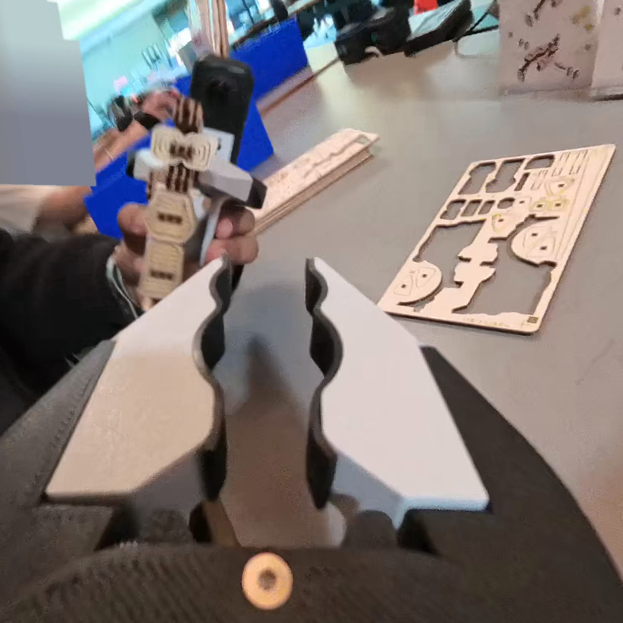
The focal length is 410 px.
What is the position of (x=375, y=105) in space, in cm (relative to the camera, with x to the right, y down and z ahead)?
(8.5, -28.4, 56.7)

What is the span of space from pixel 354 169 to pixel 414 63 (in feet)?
0.975

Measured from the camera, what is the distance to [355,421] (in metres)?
0.077

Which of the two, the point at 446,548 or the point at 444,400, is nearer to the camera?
the point at 446,548

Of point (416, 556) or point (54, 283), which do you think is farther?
point (54, 283)

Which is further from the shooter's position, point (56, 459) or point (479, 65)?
point (479, 65)

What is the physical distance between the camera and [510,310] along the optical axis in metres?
0.228

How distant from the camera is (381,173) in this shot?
40.9cm

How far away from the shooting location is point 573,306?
0.214 metres

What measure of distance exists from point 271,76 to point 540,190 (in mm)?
904

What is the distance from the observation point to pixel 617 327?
7.76 inches

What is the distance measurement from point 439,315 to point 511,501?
0.593ft

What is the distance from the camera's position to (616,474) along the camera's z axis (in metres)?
0.158

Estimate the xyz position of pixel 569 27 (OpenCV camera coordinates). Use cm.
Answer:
(19.7, -22.1, 33.4)

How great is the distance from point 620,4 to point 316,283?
0.344 m

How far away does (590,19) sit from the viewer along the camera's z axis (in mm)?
320

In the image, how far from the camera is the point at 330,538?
18.2cm
